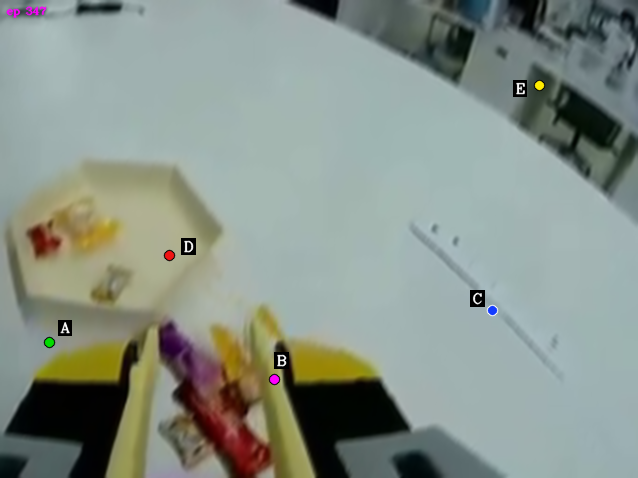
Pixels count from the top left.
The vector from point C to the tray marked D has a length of 38.0 centimetres.
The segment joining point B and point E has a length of 268.3 centimetres.
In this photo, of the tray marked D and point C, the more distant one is point C.
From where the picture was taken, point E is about 213.3 centimetres away.
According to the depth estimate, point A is 27.9 centimetres from the camera.
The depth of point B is 9.1 centimetres.
